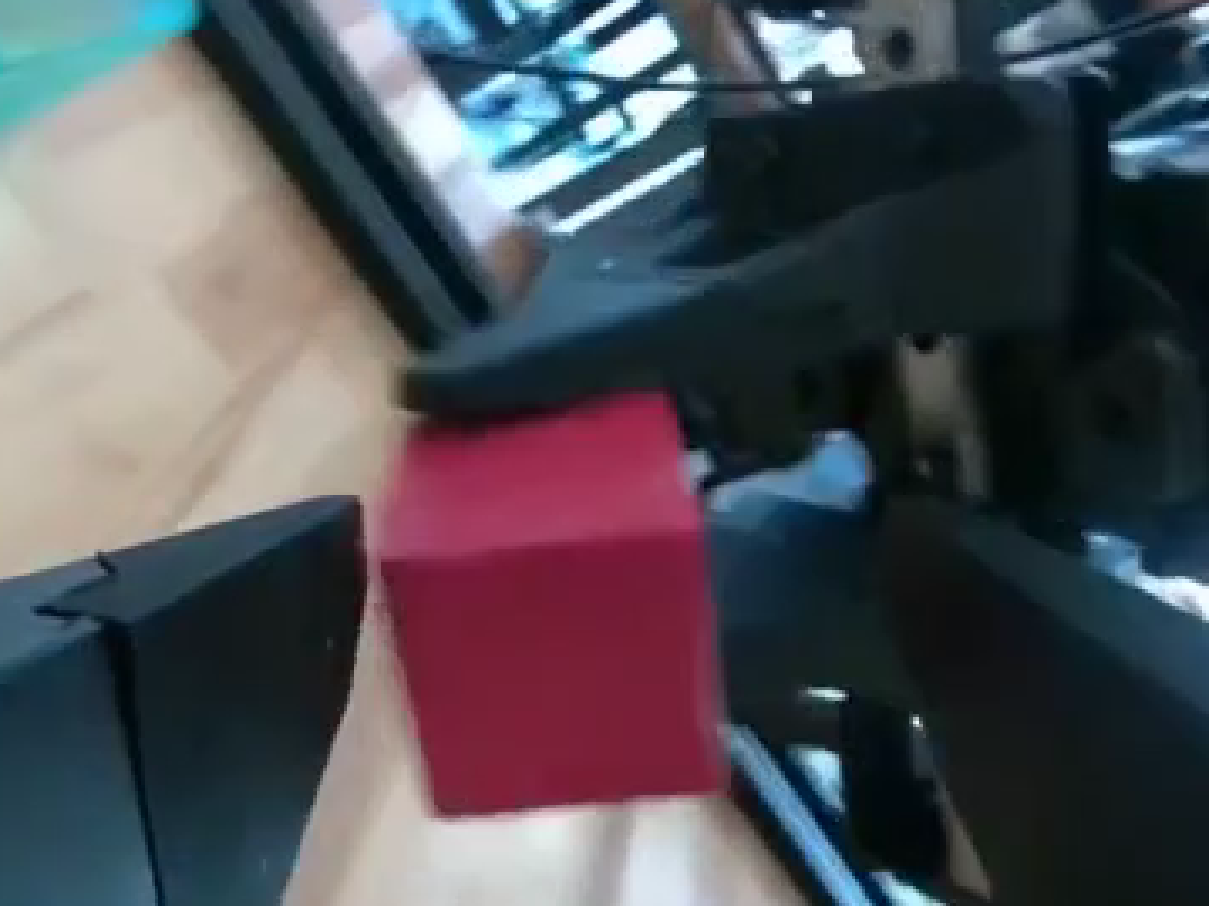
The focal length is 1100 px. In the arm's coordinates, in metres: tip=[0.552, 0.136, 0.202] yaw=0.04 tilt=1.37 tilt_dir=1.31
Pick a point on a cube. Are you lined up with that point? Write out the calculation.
Cube: at (550, 597)
Going straight down, the gripper lands: left of the picture
Offset right in the picture: about -0.011 m (as if seen from straight overhead; perspective puts the point's pixel right of the landing spot)
Offset up in the picture: about -0.012 m
Picture right, in the arm's axes = (cos(yaw), sin(yaw)) = (cos(0.04), sin(0.04)) = (0.999, 0.040)
Picture up, in the arm's axes = (-sin(yaw), cos(yaw)) = (-0.040, 0.999)
Move = offset right * picture right + offset up * picture up = -0.011 * (0.999, 0.040) + (-0.012) * (-0.040, 0.999) = (-0.011, -0.012) m
New position = tip + move = (0.552, 0.136) + (-0.011, -0.012) = (0.541, 0.124) m
Distance to move = sqrt((-0.011)^2 + (-0.012)^2) = 0.016 m
Lined up (within 0.02 m)? 0.016 < 0.02, so yes
